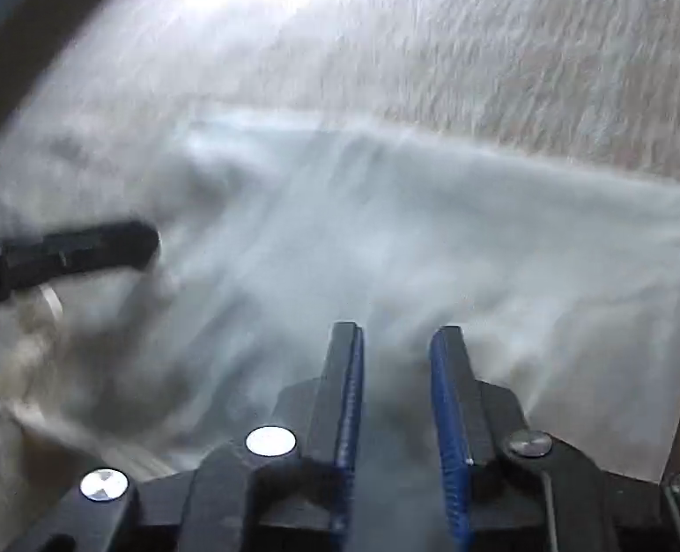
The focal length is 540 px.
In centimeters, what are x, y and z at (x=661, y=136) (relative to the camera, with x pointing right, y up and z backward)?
(11.0, 4.5, -15.7)

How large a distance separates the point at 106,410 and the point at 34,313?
0.094m

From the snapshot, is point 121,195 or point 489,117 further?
point 121,195

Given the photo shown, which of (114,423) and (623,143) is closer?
(623,143)

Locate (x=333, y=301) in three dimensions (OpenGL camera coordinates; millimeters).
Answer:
(-2, -9, -183)

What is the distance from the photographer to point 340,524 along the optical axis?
7.3 cm

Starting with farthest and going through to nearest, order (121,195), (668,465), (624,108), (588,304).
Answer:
(121,195) → (624,108) → (588,304) → (668,465)

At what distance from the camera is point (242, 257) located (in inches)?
8.52

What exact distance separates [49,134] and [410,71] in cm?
32.7

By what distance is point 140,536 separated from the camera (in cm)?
7.0

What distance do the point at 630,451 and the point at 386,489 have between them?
0.227ft

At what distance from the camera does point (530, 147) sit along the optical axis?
0.181m

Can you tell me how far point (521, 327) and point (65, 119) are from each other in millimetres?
397

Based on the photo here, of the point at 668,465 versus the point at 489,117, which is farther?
the point at 489,117

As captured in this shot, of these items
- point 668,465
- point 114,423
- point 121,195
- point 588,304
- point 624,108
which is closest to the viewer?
point 668,465

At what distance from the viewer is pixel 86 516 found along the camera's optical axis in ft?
0.222

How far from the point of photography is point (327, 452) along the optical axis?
0.268ft

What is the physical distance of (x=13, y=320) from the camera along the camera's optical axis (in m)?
0.291

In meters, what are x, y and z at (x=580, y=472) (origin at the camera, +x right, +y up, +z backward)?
(0.035, -0.031, -0.072)

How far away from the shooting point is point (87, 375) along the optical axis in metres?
0.235

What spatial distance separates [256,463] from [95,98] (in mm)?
390

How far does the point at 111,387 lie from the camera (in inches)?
8.80

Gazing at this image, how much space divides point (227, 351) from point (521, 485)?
0.141 metres
